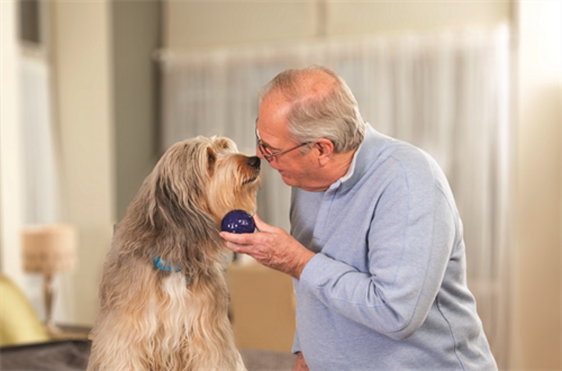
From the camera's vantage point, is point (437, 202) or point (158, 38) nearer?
point (437, 202)

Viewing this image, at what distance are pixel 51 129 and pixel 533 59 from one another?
4022 millimetres

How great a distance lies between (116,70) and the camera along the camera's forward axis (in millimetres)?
5719

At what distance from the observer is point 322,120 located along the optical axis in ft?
4.54

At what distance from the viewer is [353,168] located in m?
1.46

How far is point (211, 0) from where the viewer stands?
6.09 metres

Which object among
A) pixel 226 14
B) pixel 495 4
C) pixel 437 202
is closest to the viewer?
pixel 437 202

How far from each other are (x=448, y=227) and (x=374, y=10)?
4.39m

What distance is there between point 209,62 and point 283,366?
13.6 feet

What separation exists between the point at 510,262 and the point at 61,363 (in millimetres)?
3474

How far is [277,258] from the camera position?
138 centimetres

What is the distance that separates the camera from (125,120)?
19.4ft

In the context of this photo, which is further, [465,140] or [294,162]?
[465,140]

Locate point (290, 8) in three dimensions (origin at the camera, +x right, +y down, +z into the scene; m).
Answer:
(0.09, -1.64, 5.71)

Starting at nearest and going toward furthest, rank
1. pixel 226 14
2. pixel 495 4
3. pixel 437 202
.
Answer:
1. pixel 437 202
2. pixel 495 4
3. pixel 226 14

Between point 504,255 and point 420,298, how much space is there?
3.96 meters

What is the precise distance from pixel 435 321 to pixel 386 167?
39 cm

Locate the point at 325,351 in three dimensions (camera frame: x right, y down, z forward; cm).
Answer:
(11, 40, 150)

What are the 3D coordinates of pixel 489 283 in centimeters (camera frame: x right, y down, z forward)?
(170, 80, 505)

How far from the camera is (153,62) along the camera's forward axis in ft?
20.8

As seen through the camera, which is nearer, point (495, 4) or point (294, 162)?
point (294, 162)

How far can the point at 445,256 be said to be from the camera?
1.34 m

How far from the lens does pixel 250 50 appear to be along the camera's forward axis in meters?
5.83
